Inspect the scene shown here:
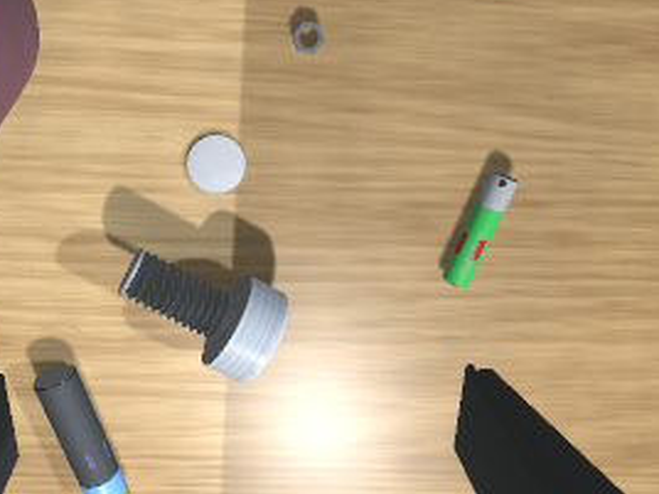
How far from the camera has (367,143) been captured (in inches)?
10.30

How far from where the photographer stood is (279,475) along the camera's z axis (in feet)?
0.999

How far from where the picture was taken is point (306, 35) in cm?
24.5

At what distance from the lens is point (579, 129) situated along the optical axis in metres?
0.274

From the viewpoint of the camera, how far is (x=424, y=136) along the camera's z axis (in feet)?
0.868

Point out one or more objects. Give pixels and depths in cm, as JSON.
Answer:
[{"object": "coin", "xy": [217, 163], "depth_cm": 25.2}, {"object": "battery", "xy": [480, 229], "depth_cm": 27.0}, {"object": "bolt", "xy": [212, 313], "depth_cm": 24.5}, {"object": "nut", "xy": [318, 40], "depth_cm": 24.2}]

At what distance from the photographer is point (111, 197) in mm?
251

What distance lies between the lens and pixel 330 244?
0.272 metres

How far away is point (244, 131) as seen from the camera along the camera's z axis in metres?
0.252
